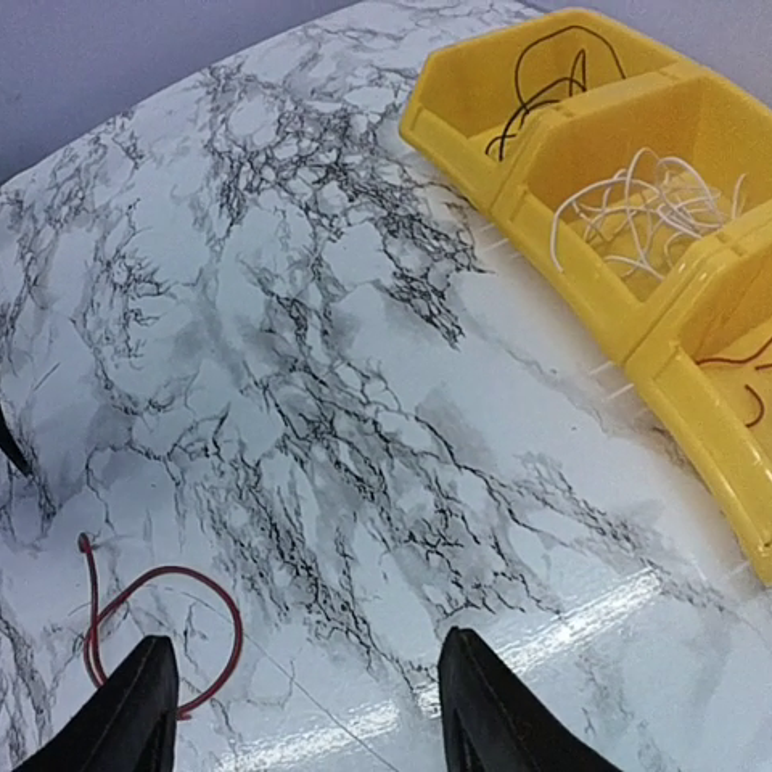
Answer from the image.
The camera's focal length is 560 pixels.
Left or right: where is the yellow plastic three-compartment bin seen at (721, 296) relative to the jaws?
Right!
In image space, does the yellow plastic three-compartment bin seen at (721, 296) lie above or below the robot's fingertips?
In the image, the yellow plastic three-compartment bin seen at (721, 296) is above the robot's fingertips.
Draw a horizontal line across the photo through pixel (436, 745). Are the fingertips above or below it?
The fingertips appear above pixel (436, 745) in the photo.
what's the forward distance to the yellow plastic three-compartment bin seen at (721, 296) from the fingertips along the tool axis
Around 12 centimetres forward.
